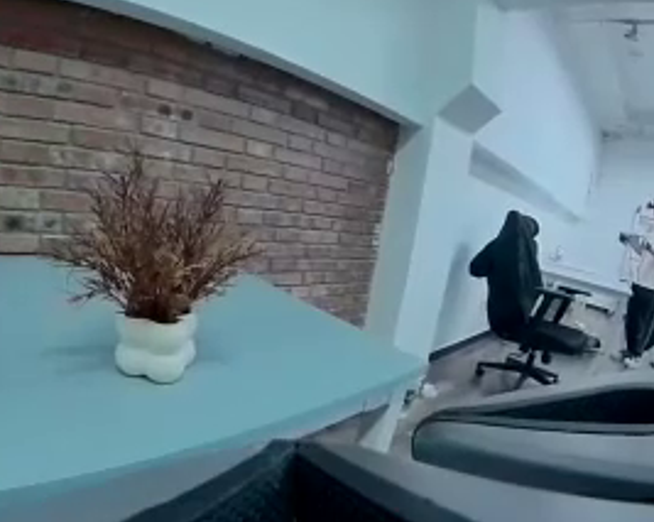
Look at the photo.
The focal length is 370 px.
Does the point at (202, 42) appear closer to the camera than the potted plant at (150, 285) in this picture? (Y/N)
N
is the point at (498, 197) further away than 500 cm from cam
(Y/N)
N
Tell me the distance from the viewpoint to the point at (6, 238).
71.9 cm
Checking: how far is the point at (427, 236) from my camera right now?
172.8 cm
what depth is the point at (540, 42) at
258.2 cm
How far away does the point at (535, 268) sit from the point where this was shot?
231.4 cm
